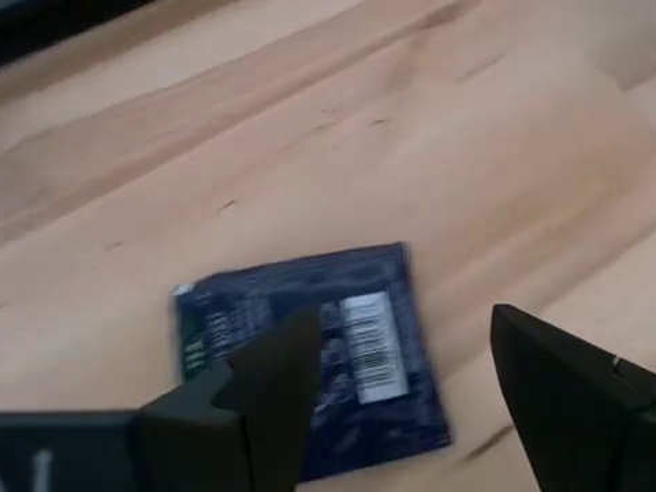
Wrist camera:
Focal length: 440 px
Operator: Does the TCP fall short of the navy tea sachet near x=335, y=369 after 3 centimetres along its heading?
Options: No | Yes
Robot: No
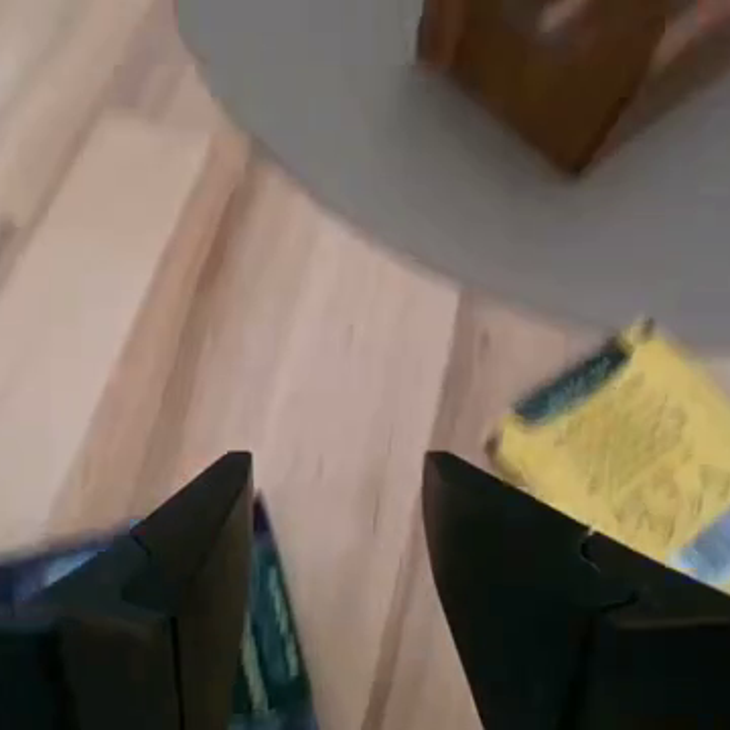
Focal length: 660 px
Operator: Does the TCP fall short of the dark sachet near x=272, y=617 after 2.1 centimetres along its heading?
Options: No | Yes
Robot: Yes
